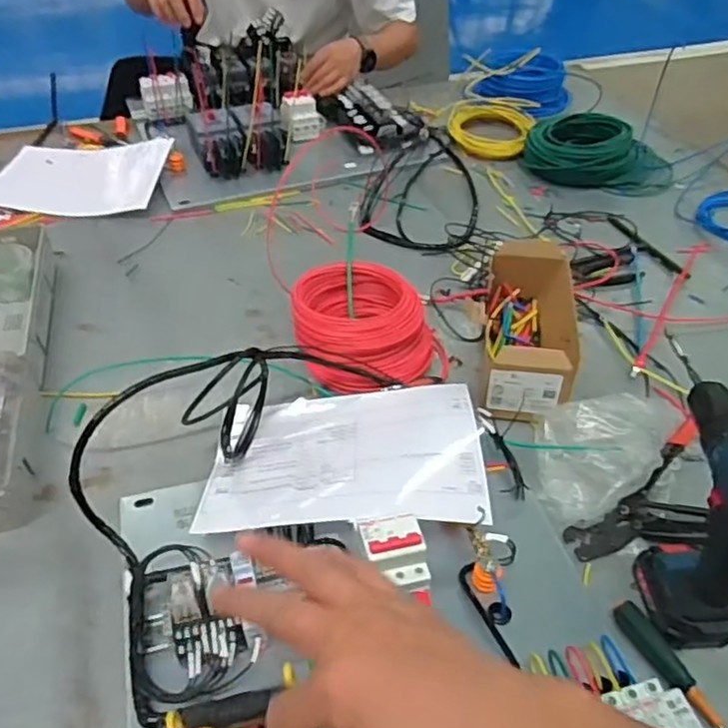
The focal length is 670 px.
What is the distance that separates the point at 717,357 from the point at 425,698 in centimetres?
75.0

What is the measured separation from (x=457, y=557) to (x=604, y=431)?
20.2cm

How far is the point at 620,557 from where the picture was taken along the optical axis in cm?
65.6

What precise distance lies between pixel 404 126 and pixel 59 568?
998mm

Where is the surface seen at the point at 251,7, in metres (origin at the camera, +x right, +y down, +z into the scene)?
(-0.250, -0.791, 1.507)

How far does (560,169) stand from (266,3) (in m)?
0.777

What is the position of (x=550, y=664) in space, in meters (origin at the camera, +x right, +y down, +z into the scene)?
(0.161, 0.258, 0.562)

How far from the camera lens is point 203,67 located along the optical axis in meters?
1.315

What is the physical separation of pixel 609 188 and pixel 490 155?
0.748 feet

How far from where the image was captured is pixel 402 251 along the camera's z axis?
105.0 cm

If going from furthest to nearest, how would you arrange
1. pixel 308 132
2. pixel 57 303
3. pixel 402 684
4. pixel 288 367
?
pixel 308 132, pixel 57 303, pixel 288 367, pixel 402 684

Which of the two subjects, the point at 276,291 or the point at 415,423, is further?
the point at 276,291

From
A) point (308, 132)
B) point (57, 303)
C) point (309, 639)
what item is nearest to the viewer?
point (309, 639)

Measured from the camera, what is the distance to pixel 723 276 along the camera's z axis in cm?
100.9

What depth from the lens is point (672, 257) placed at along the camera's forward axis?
1.031m

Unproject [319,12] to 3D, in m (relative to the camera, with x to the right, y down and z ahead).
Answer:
(-0.100, -0.788, 1.521)

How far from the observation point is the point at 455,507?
25.33 inches

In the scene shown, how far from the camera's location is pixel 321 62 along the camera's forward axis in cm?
136.2

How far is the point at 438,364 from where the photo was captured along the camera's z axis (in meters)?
0.860

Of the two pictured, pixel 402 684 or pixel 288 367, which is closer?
pixel 402 684

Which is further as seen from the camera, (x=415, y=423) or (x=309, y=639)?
(x=415, y=423)

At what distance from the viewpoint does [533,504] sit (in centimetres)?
69.6

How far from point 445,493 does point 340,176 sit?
718mm
